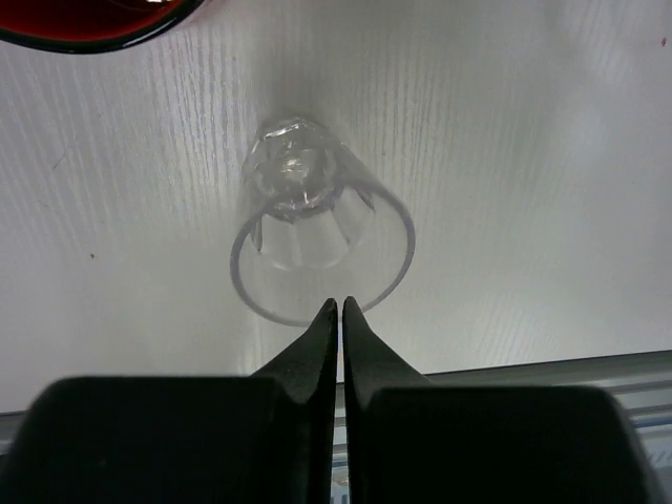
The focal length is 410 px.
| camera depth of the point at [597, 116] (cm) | 20.8 |
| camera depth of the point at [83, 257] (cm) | 20.5 |
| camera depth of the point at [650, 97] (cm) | 20.7 |
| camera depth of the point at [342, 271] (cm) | 23.1 |
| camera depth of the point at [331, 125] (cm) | 19.1 |
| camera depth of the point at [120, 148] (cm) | 18.2 |
